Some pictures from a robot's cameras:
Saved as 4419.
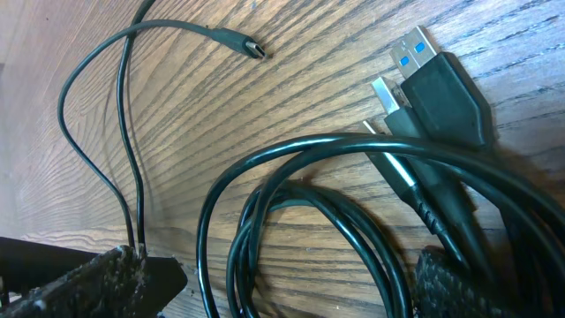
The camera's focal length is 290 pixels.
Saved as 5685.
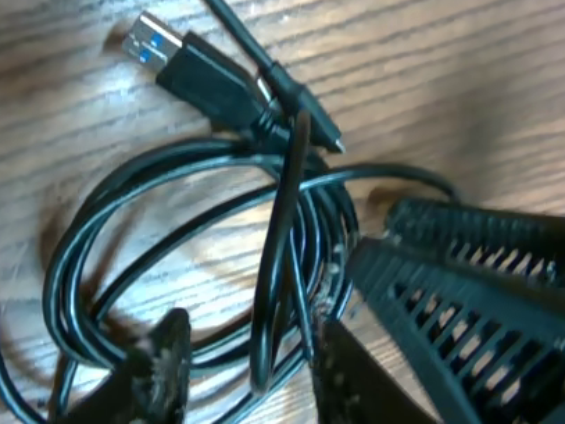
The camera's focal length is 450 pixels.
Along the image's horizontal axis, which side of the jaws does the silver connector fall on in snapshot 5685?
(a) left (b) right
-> a
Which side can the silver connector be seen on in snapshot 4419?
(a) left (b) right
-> b
